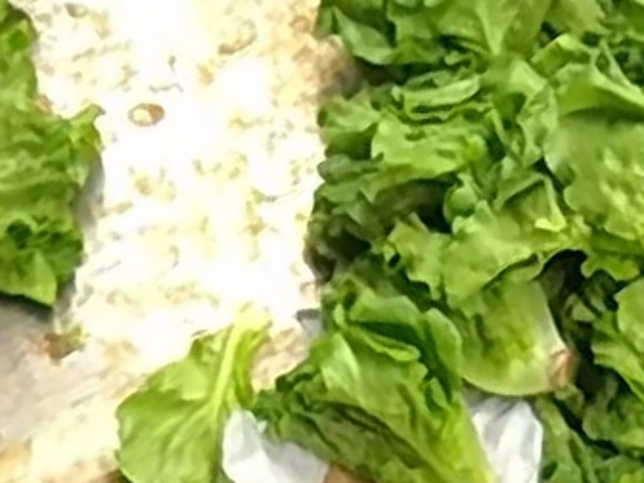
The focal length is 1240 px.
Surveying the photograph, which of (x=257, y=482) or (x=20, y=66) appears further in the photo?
(x=20, y=66)

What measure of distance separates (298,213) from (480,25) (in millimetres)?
115

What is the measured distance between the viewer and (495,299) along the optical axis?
18.53 inches

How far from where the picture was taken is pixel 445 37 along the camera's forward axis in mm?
552

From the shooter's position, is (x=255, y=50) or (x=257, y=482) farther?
(x=255, y=50)

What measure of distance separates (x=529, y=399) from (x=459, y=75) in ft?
0.476

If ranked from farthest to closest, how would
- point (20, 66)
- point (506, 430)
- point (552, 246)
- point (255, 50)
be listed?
1. point (255, 50)
2. point (20, 66)
3. point (506, 430)
4. point (552, 246)

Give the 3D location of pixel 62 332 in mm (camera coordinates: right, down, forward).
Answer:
(-109, 38, 518)

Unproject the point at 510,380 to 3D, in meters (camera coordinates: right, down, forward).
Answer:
(0.075, 0.055, 0.489)

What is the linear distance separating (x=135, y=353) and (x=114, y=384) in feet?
0.055

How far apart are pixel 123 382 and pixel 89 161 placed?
0.101m

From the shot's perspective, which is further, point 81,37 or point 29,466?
point 81,37

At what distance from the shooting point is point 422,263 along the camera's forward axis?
18.63 inches

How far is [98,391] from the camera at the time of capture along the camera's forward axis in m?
0.502

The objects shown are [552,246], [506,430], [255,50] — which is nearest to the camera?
[552,246]

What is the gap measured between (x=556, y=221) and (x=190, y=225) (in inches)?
6.92

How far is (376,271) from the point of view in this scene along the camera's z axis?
49.0cm

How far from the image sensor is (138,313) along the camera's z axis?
1.725 feet

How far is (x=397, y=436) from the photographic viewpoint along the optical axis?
0.452m

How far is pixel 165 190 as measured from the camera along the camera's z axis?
1.843 feet

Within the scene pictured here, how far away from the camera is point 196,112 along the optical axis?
0.589m

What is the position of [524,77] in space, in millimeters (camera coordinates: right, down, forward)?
(82, -66, 503)

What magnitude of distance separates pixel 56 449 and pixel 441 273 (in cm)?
16.8
